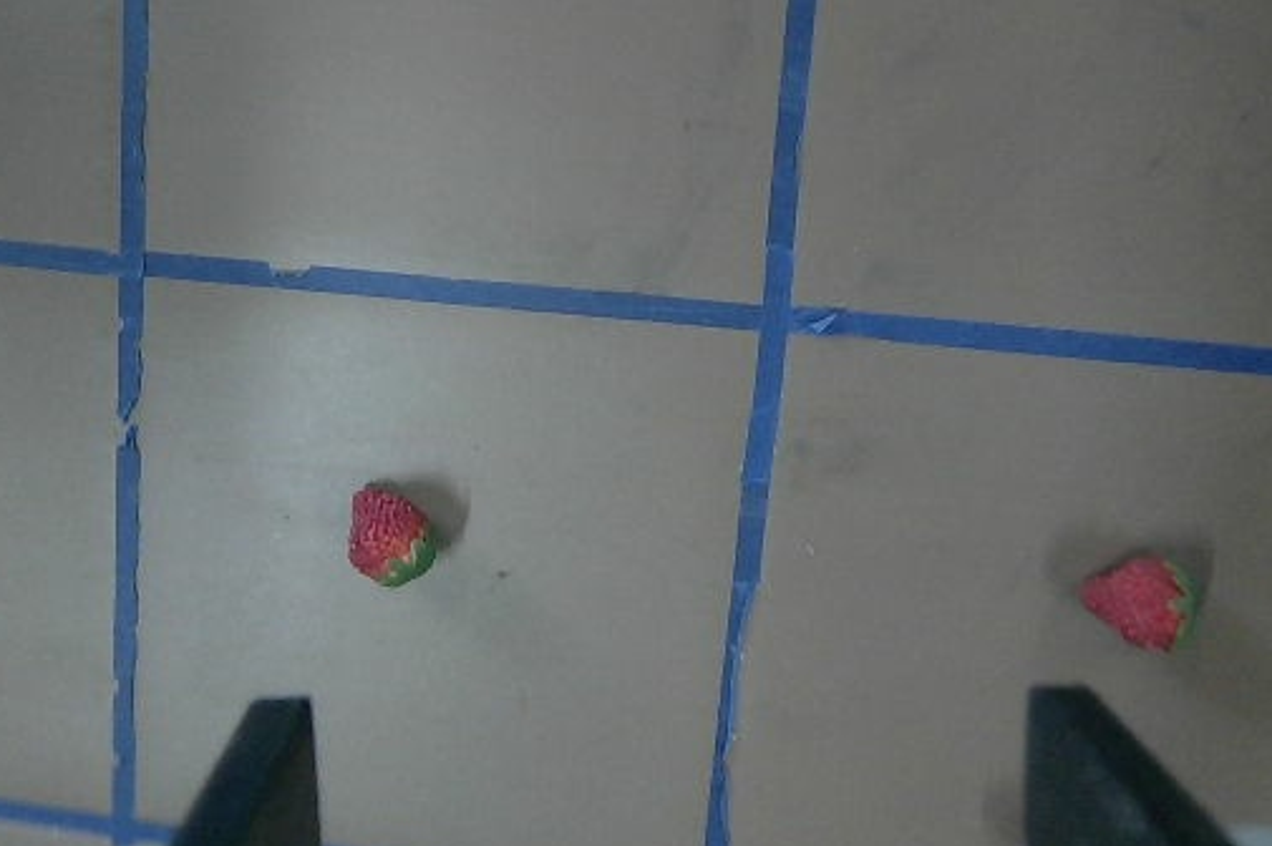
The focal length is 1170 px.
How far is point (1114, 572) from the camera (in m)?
0.414
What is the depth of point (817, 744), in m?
0.448
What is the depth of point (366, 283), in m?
0.439
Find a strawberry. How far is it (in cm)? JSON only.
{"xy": [389, 537], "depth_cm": 42.5}
